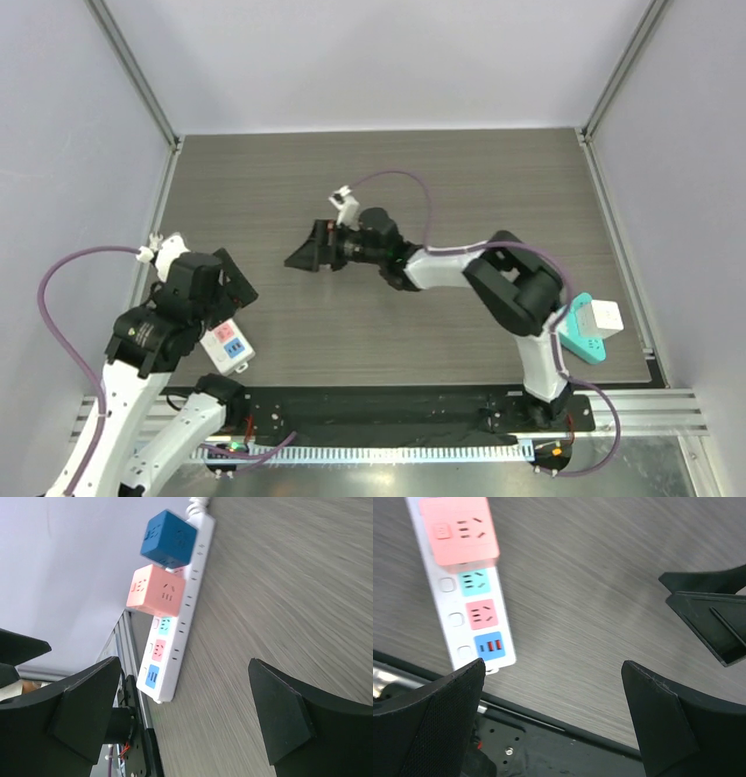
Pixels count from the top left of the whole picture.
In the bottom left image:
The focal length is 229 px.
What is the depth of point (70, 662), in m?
0.690
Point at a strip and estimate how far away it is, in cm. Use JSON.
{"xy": [172, 637], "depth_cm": 33.8}
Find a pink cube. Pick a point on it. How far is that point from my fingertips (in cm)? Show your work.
Where the fingertips would meet: pixel (183, 664), depth ≈ 14.9 cm
Pink cube: pixel (157, 587), depth ≈ 31.5 cm
Forward = object depth - fingertip depth = 31.5 - 14.9 = 16.6 cm
Right of the fingertips ≈ -3.9 cm
Down from the fingertips ≈ -8.5 cm
Distance = √(forward² + right² + down²) = √(16.6² + (-3.9)² + (-8.5)²) = 19.1 cm
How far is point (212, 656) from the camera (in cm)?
29.9
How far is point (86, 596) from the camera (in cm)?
55.3
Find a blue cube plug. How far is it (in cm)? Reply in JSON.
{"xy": [169, 539], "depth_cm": 32.1}
